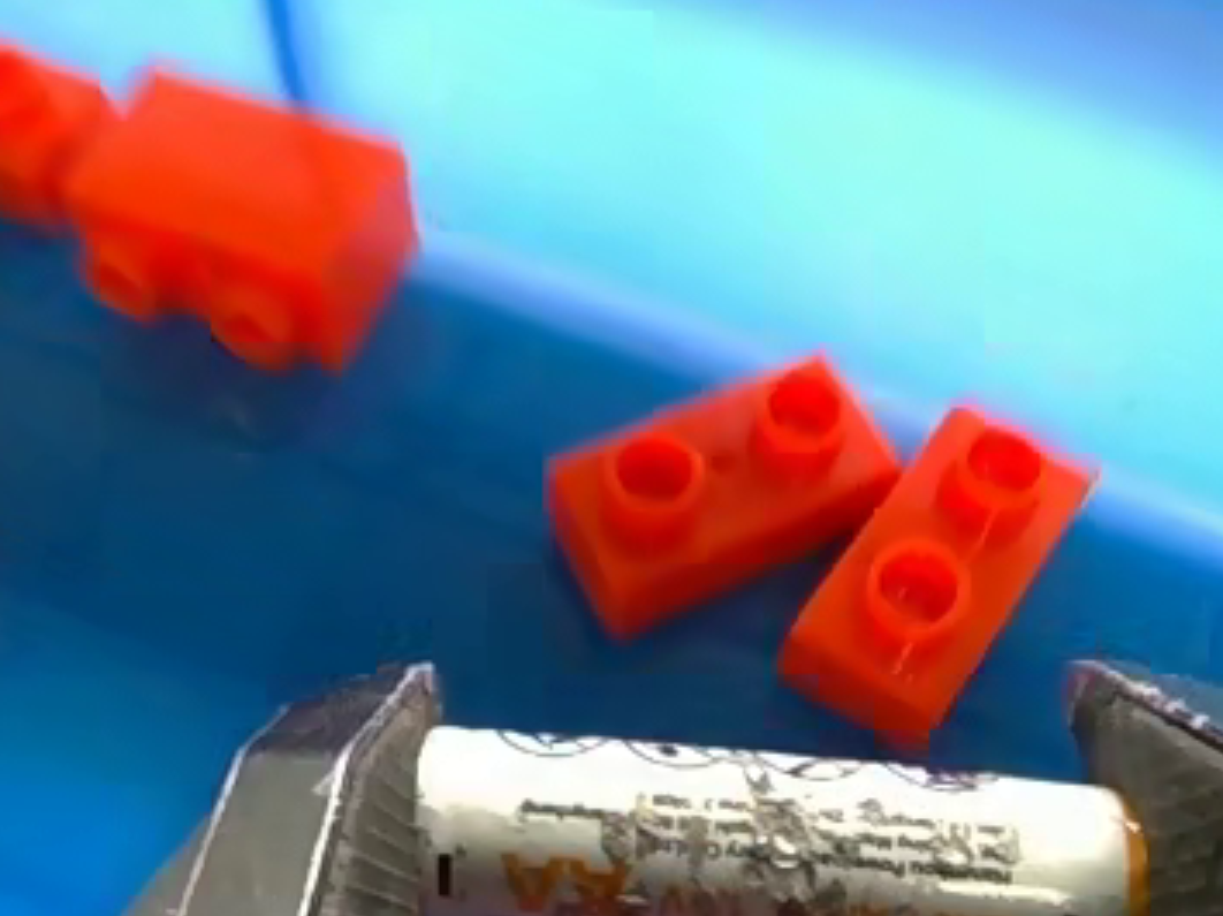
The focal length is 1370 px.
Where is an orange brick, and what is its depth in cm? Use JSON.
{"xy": [737, 482], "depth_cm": 13.6}
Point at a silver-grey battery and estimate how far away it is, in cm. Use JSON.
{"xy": [823, 862], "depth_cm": 8.8}
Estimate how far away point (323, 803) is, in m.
0.077
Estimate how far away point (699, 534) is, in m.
0.134
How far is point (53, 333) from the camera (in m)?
0.152
